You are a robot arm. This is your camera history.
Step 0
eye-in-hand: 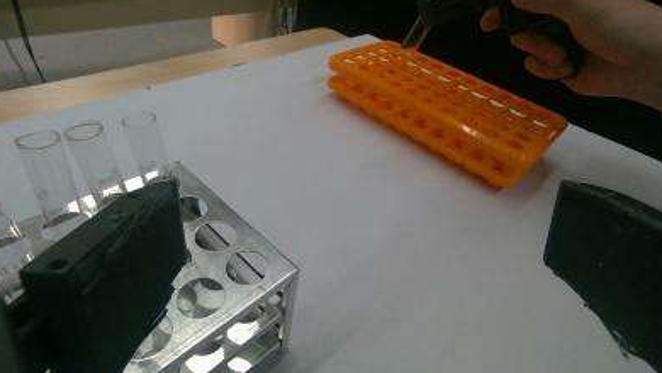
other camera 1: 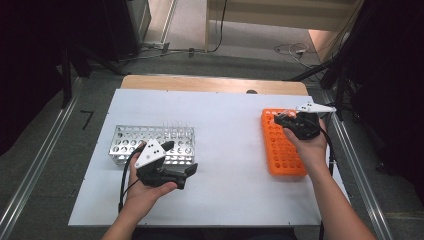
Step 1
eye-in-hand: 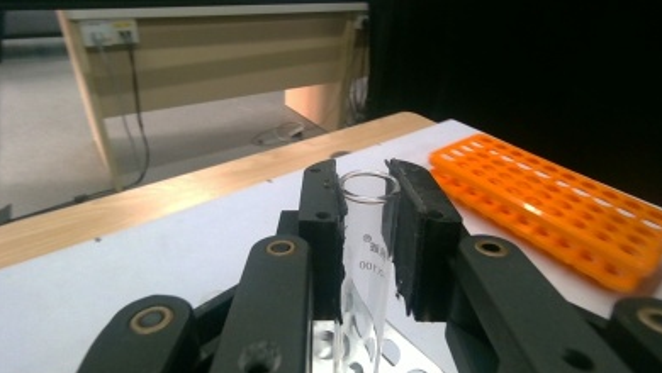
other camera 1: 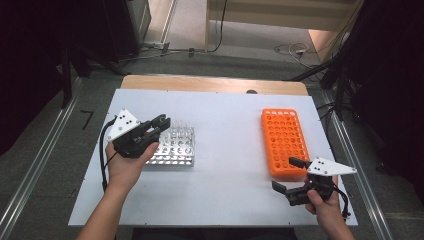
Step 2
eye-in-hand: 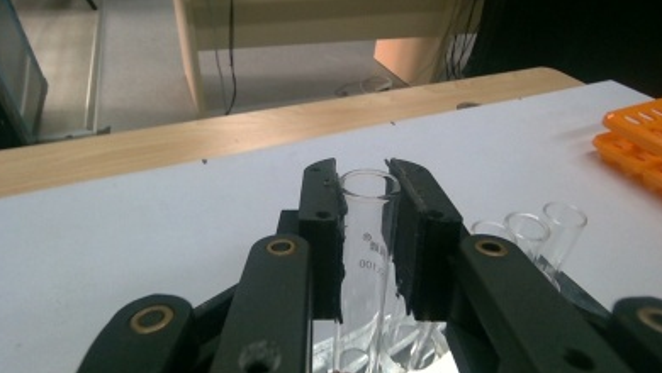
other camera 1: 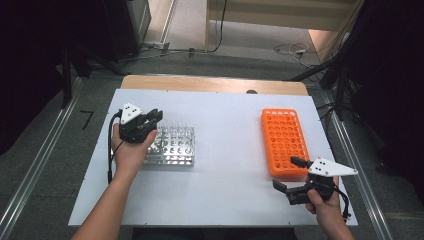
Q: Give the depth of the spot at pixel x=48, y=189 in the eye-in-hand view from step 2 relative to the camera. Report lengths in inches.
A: 12.0
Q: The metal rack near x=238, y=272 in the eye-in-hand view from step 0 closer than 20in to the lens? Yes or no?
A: Yes
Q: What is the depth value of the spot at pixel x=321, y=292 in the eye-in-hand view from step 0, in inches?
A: 9.6
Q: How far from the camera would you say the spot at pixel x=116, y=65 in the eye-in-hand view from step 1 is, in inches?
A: 51.6
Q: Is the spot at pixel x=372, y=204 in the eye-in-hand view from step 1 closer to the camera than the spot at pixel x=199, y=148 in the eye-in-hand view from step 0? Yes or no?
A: Yes
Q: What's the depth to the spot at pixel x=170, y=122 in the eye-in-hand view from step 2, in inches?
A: 63.1
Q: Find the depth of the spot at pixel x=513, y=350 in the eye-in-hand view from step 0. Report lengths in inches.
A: 9.1
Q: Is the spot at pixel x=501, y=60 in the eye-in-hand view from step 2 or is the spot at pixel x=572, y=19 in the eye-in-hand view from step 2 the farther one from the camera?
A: spot at pixel x=501, y=60 in the eye-in-hand view from step 2
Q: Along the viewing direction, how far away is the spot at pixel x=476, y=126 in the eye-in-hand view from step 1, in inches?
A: 52.4
